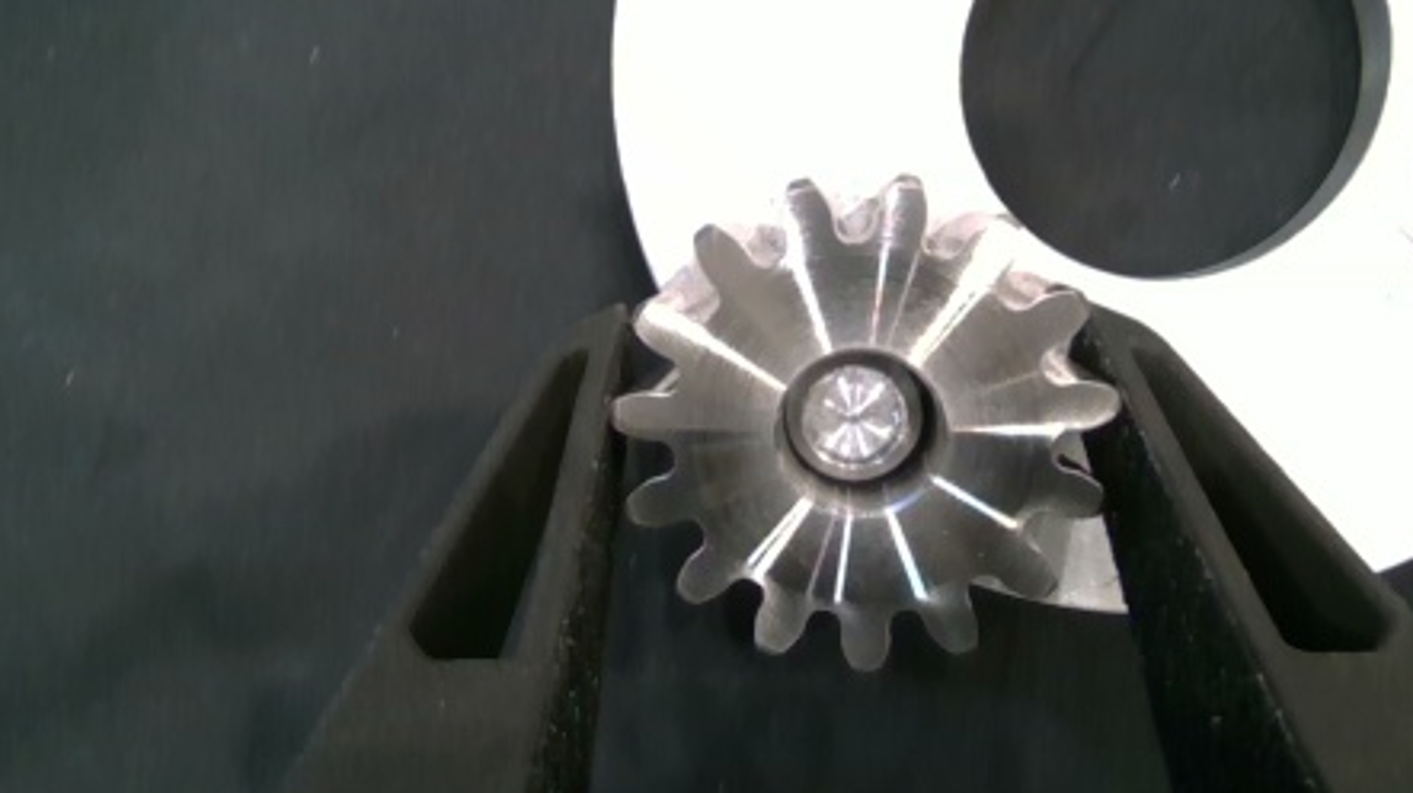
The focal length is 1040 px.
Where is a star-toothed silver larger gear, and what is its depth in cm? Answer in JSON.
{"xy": [871, 407], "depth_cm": 10.2}
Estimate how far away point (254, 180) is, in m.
0.150
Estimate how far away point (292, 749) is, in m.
0.162
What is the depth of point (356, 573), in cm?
15.7
